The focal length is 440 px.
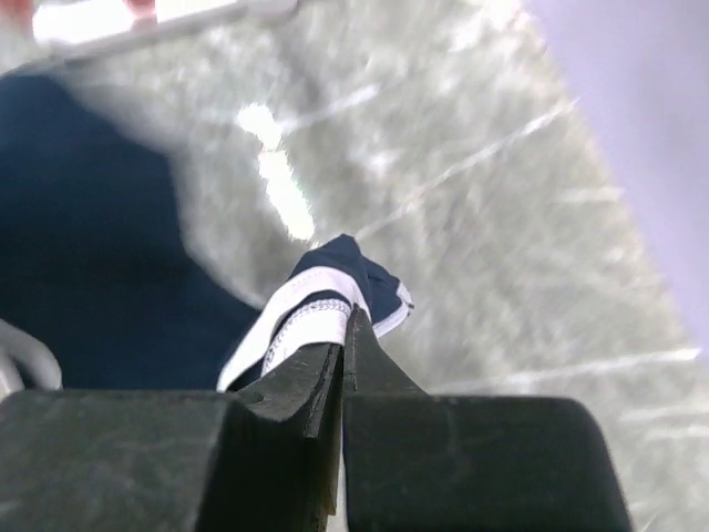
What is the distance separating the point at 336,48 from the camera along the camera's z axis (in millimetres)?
386

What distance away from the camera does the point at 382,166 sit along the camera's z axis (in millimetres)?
371

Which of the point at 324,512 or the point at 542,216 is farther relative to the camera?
the point at 542,216

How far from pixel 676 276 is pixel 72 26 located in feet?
1.760

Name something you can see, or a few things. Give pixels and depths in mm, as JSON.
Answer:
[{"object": "underwear", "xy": [90, 245], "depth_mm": 313}]

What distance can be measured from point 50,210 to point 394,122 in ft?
0.900

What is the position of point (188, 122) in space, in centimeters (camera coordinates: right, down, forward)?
(-14.6, -11.8, 36.3)

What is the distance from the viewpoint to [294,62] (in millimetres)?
380

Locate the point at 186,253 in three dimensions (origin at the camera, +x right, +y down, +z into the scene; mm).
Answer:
(-140, -8, 344)

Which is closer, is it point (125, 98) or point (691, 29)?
point (691, 29)

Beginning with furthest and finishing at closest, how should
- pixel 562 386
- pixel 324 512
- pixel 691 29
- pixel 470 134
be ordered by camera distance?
pixel 470 134
pixel 562 386
pixel 691 29
pixel 324 512

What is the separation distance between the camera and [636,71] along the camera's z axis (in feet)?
1.098

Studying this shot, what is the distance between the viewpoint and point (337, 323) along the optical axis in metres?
0.124

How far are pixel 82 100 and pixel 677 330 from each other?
0.538m

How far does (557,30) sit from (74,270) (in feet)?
1.467

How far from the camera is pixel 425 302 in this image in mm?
355

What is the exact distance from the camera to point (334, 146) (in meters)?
0.371

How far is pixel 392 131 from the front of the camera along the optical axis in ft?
1.239
